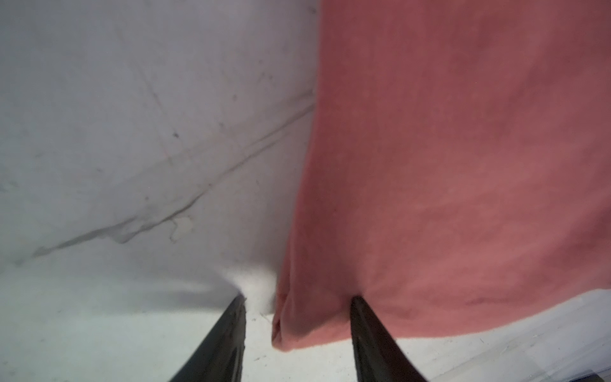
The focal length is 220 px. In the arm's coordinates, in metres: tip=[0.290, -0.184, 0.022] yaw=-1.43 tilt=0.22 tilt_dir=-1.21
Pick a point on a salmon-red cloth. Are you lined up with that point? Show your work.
Salmon-red cloth: at (452, 210)
Where the gripper would land: (299, 312)
Gap right in the picture ≈ 0.061 m
Gap up in the picture ≈ 0.043 m
Picture right, in the arm's axes = (cos(yaw), sin(yaw)) = (cos(-1.43), sin(-1.43)) = (0.140, -0.990)
Picture up, in the arm's axes = (-sin(yaw), cos(yaw)) = (0.990, 0.140)
Move = gap right · picture right + gap up · picture up = 0.061 · (0.140, -0.990) + 0.043 · (0.990, 0.140) = (0.051, -0.054) m
Target = tip + move = (0.290, -0.184) + (0.051, -0.054) = (0.341, -0.238) m
Length of the move = √(0.051² + (-0.054)²) = 0.074 m
Lined up (within 0.02 m)? 0.074 ≥ 0.02, so no
